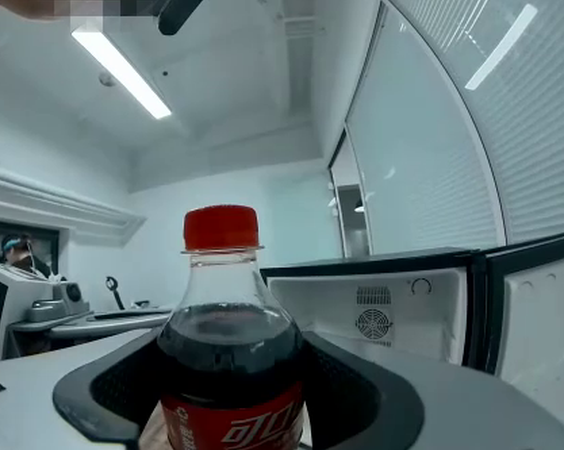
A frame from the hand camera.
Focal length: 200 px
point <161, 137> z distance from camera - 246.3 cm
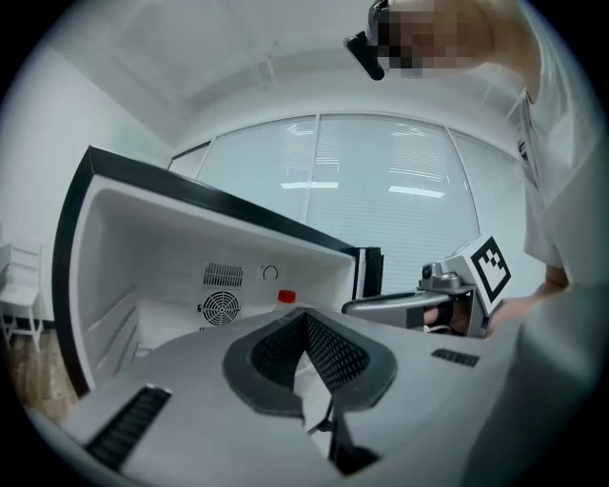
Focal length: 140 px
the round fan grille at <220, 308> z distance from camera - 27.0 cm
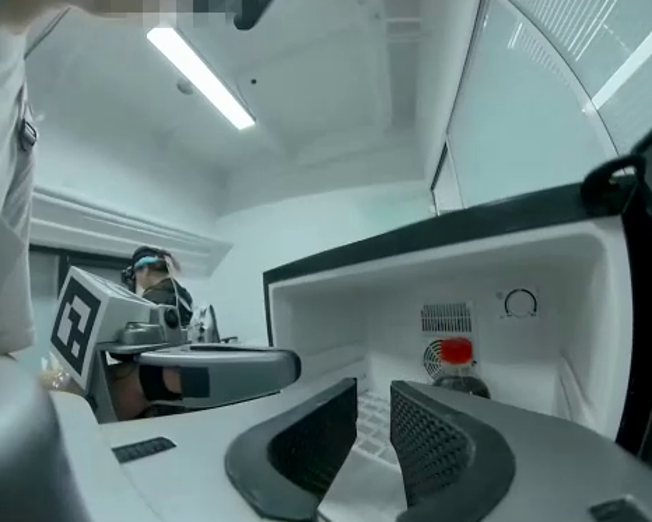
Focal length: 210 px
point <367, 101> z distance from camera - 200.4 cm
